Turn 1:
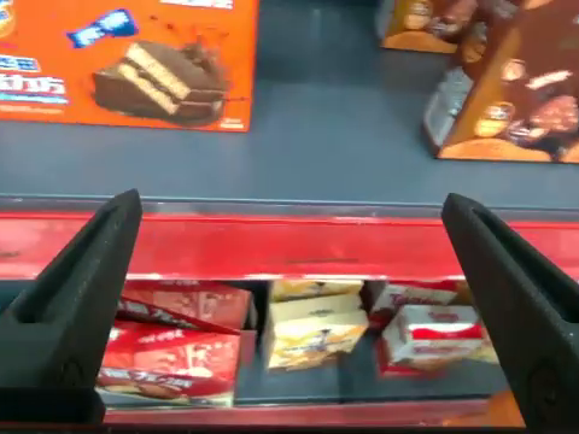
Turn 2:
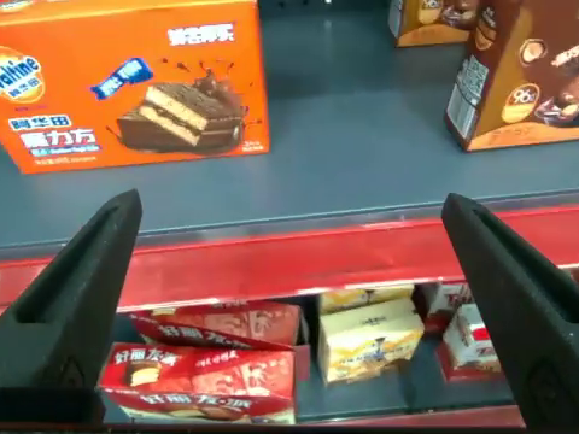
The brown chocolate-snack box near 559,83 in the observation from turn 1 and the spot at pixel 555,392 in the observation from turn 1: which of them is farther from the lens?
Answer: The brown chocolate-snack box near 559,83 in the observation from turn 1.
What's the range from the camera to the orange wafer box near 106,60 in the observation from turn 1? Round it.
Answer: ~24 centimeters.
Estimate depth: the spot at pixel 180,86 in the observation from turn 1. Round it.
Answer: ~26 centimeters.
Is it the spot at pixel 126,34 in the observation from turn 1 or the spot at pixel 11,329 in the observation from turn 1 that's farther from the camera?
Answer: The spot at pixel 126,34 in the observation from turn 1.
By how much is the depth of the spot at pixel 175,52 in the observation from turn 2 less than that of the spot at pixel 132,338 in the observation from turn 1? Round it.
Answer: 26 centimeters.
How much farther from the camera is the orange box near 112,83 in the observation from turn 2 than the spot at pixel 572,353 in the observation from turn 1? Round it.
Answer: 18 centimeters.
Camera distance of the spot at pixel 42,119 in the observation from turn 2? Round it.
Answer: ~26 centimeters.
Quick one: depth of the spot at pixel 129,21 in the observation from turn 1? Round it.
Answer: ~23 centimeters.
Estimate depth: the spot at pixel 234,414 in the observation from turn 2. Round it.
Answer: ~53 centimeters.
